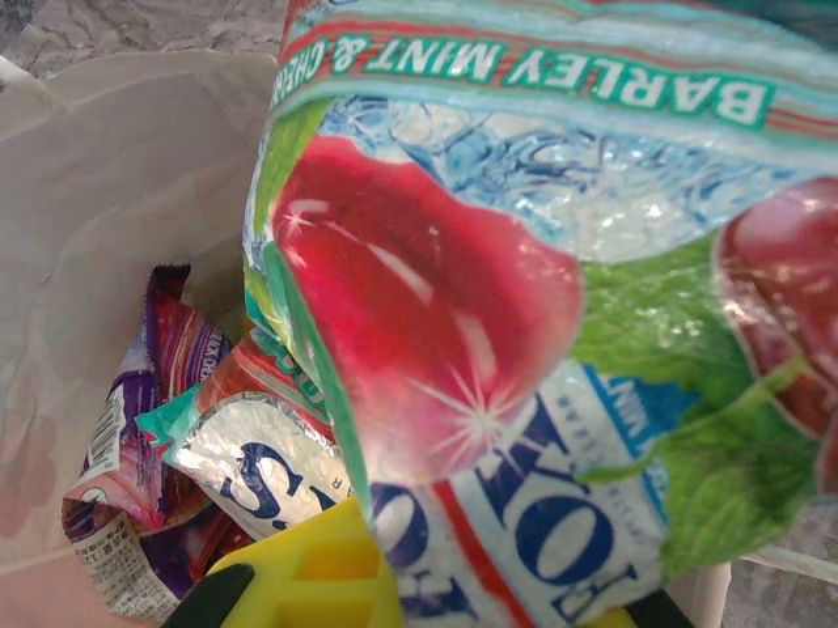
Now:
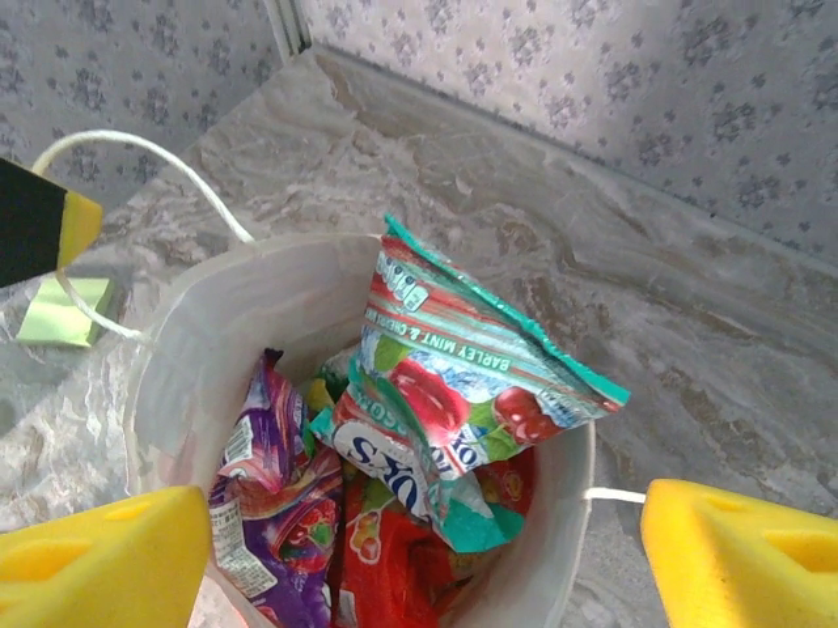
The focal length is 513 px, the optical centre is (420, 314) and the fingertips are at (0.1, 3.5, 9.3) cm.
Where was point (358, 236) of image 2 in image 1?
[243, 60]
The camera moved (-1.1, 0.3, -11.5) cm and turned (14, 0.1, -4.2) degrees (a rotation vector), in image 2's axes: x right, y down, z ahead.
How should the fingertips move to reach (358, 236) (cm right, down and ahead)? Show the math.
Match in image 1: (243, 60)
Lens distortion: small
With the camera's turn undone = (243, 60) rotated by (-14, -0.1, 4.2) degrees = (270, 191)
Shift in x = 270 - 358 = -88 px
Pixels from centre = 270 - 420 = -150 px
Depth = (focal length · move right - pixels from centre · move ahead) / shift = (513 · (-1.1) - (-150) · (-11.5)) / (-88) = (-564.3 - 1725) / (-88) = -2289.3 / (-88) = 26.0 cm
Right of the camera = (x - centre x) · depth / focal length = (358 - 420) · 26.0 / 513 = -3.1 cm
Down from the camera = (y - centre y) · depth / focal length = (236 - 314) · 26.0 / 513 = -4.0 cm
From the fingertips = (right, down, depth) - fingertips = (-3.1, -4.0, 26.0) - (0.1, 3.5, 9.3) = (-3.2, -7.5, 16.7) cm
Would the fingertips close on that exact spot? no
